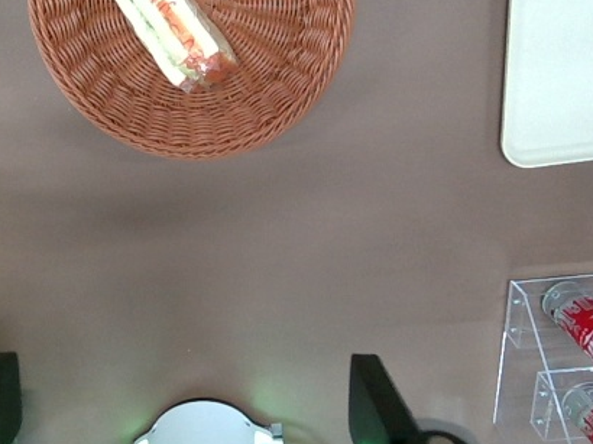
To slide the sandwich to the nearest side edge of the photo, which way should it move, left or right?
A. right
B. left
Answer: B.
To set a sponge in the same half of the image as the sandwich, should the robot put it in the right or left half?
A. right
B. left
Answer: B.
